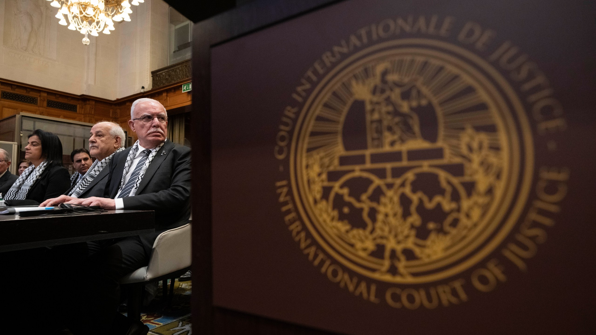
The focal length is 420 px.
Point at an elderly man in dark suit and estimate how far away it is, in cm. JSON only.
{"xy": [98, 170], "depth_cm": 302.2}
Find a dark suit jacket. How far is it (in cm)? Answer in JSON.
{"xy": [158, 188], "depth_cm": 224.9}
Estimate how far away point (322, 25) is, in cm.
80.6
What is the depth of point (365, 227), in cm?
77.2
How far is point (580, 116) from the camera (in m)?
0.691
